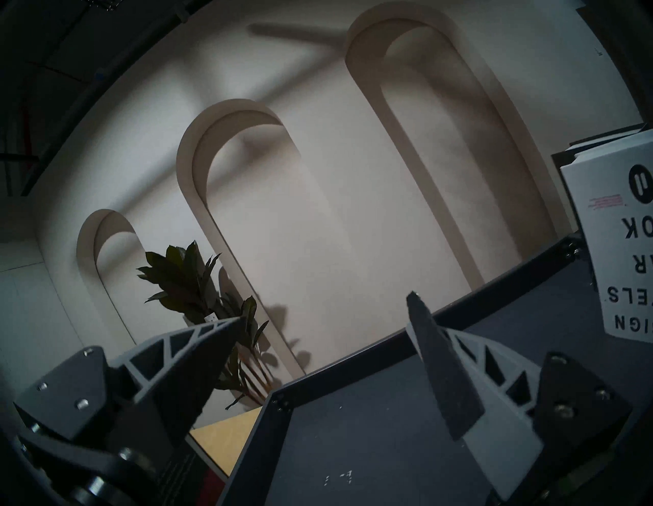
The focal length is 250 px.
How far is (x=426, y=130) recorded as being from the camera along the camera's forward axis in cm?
152.5

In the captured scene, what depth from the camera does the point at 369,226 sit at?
1.463m

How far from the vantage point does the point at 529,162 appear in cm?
140.2

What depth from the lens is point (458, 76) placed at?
144.5cm

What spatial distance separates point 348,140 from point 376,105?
392 millimetres

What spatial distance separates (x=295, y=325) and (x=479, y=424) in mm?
1818

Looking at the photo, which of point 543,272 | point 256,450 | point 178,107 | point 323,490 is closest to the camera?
point 323,490

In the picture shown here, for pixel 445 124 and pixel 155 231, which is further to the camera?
pixel 155 231

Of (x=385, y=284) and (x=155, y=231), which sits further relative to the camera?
(x=155, y=231)

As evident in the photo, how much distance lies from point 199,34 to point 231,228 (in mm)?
1396

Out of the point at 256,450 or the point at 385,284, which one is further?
the point at 385,284

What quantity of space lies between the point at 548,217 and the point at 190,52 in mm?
2713

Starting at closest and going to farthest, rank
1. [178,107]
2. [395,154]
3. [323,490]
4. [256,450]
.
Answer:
[323,490], [256,450], [395,154], [178,107]

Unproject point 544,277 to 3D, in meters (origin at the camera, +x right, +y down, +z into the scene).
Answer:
(0.403, 0.041, 0.397)

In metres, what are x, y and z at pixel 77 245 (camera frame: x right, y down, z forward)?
(-2.052, -0.074, 1.733)

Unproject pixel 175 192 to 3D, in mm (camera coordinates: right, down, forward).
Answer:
(-986, -411, 1570)

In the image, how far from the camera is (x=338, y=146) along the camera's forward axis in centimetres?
142.0

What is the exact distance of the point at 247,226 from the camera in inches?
68.65

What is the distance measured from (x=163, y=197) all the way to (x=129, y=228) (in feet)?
1.890

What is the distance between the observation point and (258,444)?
0.363 meters

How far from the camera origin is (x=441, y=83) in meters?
1.468

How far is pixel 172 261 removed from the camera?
1321mm

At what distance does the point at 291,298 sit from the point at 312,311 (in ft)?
0.578
